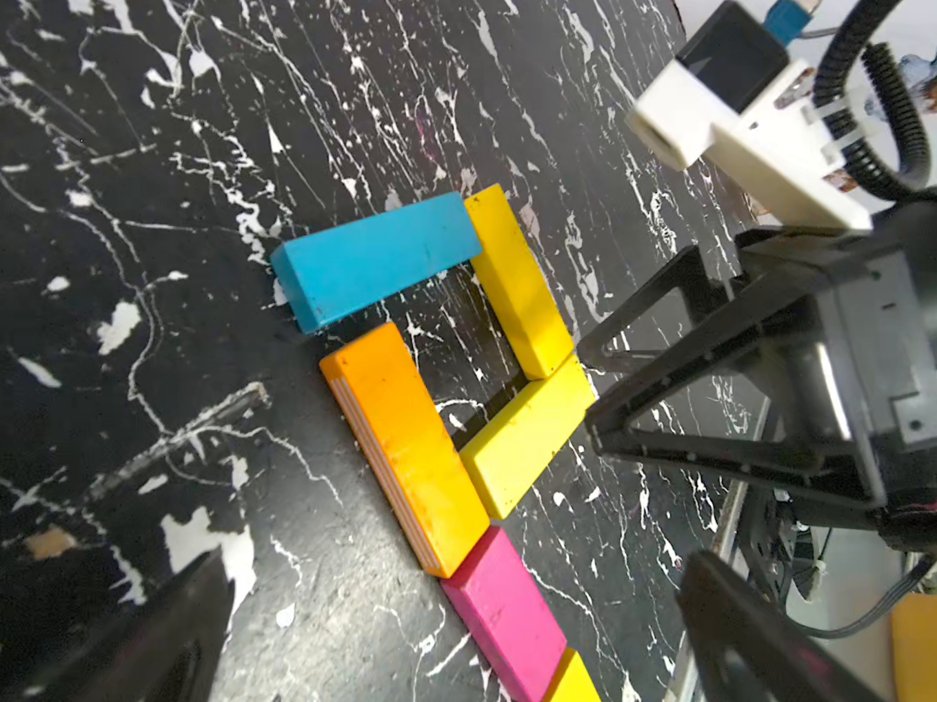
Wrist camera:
Give me the depth of the upright yellow block. Answer: 0.222 m
Please, the length of the upright yellow block? Answer: 0.087 m
